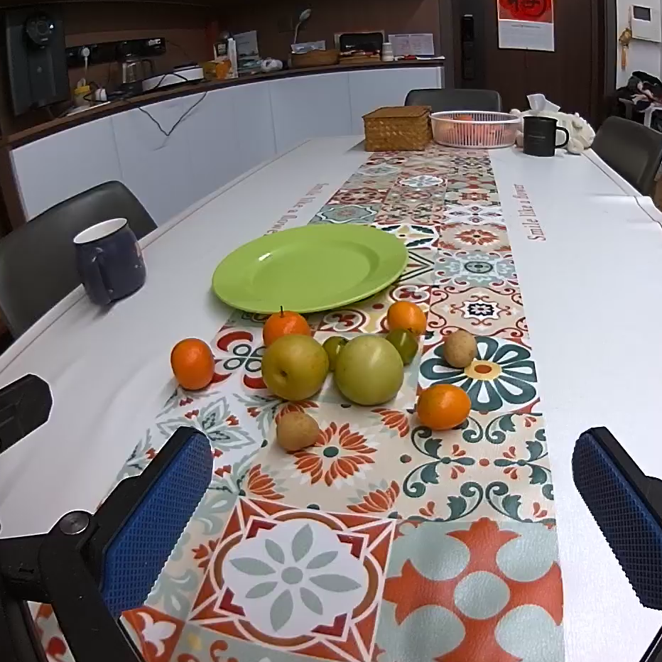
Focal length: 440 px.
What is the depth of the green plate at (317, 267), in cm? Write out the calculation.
Physical size ≈ 22.2 cm
Opposite edges: (212, 281), (407, 255)
Apparent size = √((407 − 212)² + (281 − 255)²) = 197 px
Depth = focal length × physical size / apparent size = 440 × 22.2 / 197 = 49.6 cm
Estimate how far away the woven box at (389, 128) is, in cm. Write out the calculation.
Physical size ≈ 17.0 cm
Opposite edges: (364, 129), (429, 127)
Apparent size = √((429 − 364)² + (129 − 127)²) = 65 px
Depth = focal length × physical size / apparent size = 440 × 17.0 / 65 = 115.1 cm
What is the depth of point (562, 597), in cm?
17.7
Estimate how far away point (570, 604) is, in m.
0.17
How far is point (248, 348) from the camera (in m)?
0.39
